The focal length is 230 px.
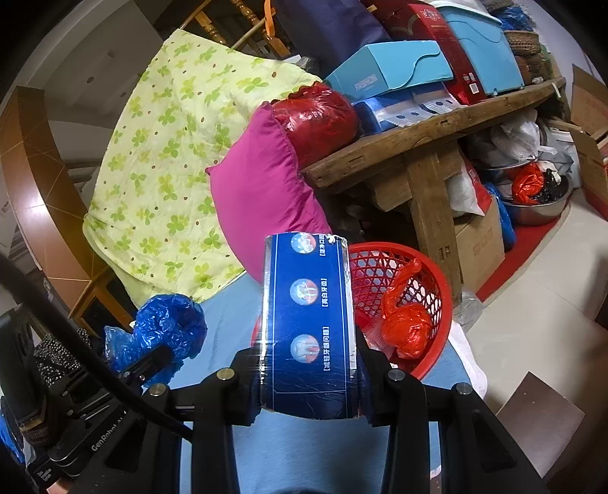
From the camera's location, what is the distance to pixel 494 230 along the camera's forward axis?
0.639 metres

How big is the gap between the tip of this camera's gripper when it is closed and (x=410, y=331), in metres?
0.137

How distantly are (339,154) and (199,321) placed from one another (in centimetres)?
34.5

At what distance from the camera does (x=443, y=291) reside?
0.206 meters

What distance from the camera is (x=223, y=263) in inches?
39.69

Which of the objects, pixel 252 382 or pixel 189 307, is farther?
pixel 189 307

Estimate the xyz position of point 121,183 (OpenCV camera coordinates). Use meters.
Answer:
(-1.019, -0.459, 0.914)

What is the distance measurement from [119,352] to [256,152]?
29.0 cm

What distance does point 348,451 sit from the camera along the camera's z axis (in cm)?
23.3

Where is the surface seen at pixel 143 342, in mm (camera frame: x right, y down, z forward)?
(-137, 63, 153)

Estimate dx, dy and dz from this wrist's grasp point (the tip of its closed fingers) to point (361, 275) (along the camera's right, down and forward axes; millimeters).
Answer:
(83, -24, 227)

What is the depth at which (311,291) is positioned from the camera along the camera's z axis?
0.341 ft

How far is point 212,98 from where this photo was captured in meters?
0.597

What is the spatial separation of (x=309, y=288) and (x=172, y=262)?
1147mm

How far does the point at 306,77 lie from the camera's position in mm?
464

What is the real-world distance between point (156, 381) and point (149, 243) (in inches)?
44.70

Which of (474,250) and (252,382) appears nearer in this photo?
(252,382)

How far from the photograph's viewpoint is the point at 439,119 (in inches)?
13.79

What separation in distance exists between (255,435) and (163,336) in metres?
0.264

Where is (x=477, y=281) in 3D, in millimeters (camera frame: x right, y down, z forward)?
(628, 51, 695)

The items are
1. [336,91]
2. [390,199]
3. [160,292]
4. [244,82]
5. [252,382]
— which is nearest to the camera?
[252,382]

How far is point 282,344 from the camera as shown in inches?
3.72

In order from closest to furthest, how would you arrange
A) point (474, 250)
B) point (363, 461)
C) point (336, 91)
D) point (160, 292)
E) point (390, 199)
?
point (363, 461) → point (336, 91) → point (390, 199) → point (474, 250) → point (160, 292)

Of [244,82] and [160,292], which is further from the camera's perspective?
[160,292]

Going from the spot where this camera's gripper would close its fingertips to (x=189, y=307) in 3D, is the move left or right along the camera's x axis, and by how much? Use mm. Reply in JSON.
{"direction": "left", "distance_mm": 103}

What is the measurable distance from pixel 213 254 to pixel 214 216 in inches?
7.28

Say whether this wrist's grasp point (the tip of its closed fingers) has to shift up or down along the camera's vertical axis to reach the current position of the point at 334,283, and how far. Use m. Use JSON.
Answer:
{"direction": "up", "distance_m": 0.029}
